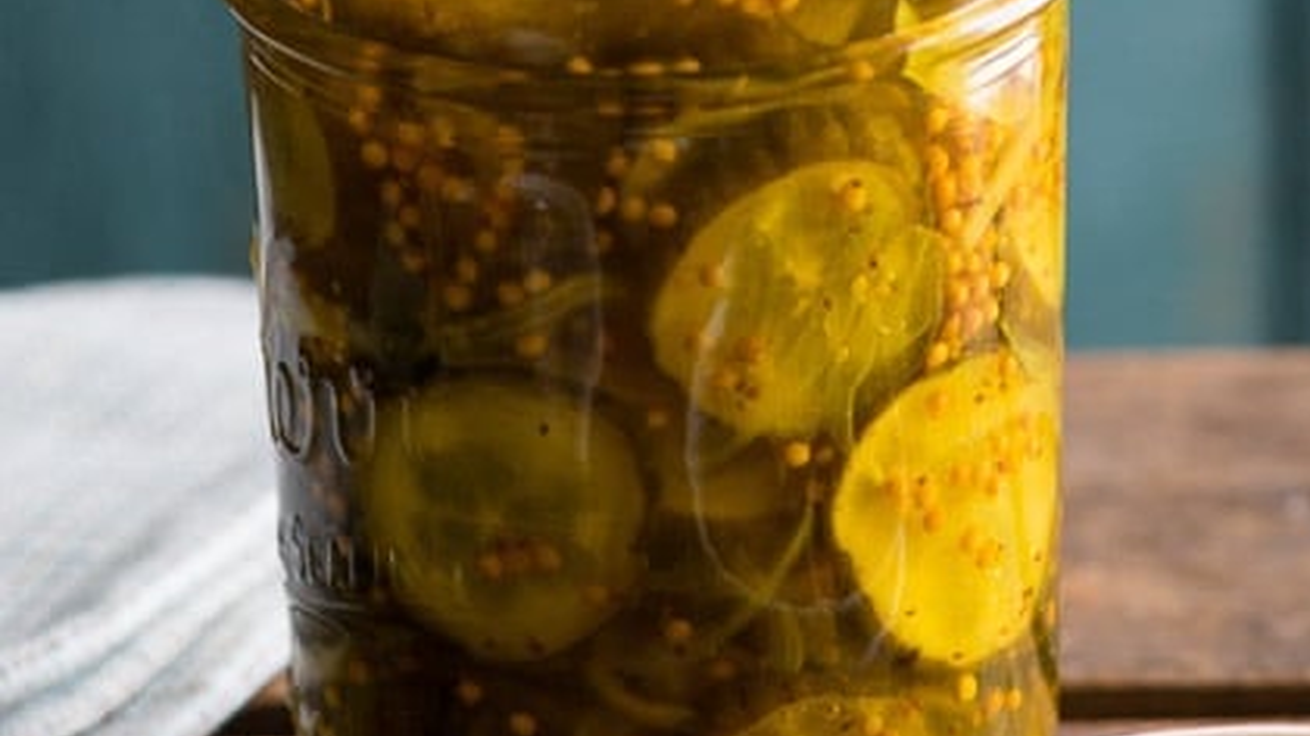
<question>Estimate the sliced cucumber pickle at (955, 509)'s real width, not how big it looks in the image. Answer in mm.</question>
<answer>Best guess: 30 mm.</answer>
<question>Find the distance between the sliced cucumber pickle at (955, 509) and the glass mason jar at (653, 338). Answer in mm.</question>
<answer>Around 39 mm.</answer>
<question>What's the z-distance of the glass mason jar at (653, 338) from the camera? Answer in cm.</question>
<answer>That's 51.4 cm.</answer>
